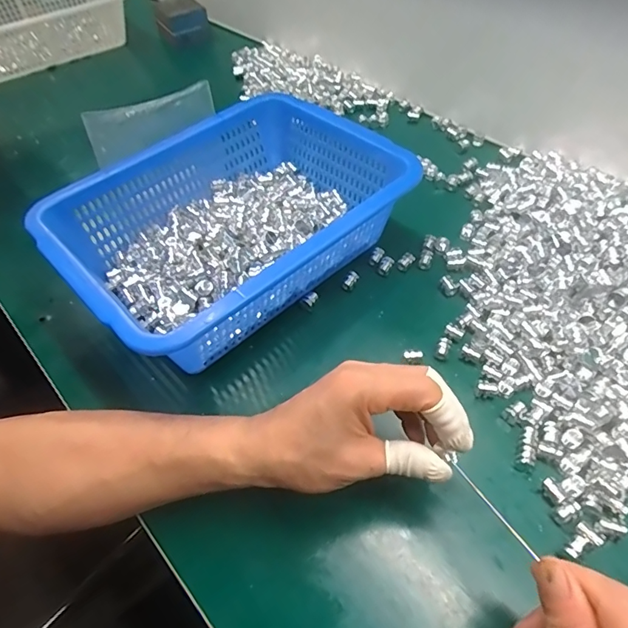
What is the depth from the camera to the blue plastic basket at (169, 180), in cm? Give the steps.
Edge pixels: (99, 317), (361, 125)
Actual size across the line of sight ≈ 31.1 cm
Size in pixels = √((361 - 99)² + (317 - 125)²) = 325 px
Focal length ≈ 480 px
Depth = focal length × actual size / size in pixels = 480 × 31.1 / 325 = 45.9 cm
